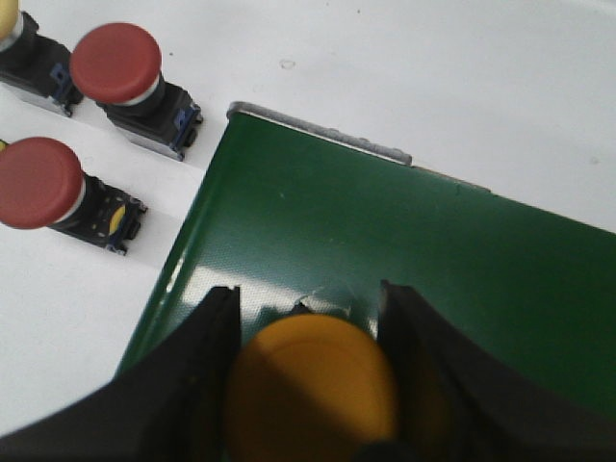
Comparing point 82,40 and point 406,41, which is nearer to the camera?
point 82,40

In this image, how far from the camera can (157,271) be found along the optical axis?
0.822ft

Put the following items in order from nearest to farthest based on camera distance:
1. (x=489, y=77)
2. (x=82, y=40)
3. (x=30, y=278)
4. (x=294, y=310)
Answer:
(x=294, y=310)
(x=82, y=40)
(x=30, y=278)
(x=489, y=77)

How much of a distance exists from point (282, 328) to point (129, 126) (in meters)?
0.171

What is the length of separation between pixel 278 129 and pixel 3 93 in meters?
0.192

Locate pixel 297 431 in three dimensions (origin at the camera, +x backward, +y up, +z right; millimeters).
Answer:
(-97, -45, -2)

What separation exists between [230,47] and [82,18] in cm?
9.5

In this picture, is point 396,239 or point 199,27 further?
point 199,27

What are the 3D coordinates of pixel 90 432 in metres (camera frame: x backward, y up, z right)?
(-0.063, -0.029, -0.029)

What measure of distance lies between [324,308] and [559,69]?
0.212 meters

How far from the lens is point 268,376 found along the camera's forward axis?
4.02 inches

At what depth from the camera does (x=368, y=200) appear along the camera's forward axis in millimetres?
185

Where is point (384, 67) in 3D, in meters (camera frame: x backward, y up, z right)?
(-0.282, 0.085, 0.045)

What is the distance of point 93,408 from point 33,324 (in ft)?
0.689

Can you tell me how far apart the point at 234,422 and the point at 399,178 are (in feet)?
0.382

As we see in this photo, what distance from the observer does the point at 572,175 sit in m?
0.261

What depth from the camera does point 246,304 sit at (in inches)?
6.94

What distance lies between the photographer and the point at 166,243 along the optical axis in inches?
10.02

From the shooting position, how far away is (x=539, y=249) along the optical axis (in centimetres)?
17.9

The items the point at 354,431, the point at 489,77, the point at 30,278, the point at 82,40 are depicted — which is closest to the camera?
the point at 354,431

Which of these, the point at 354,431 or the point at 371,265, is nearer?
the point at 354,431

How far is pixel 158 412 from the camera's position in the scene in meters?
0.067

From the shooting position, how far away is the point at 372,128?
0.271 metres
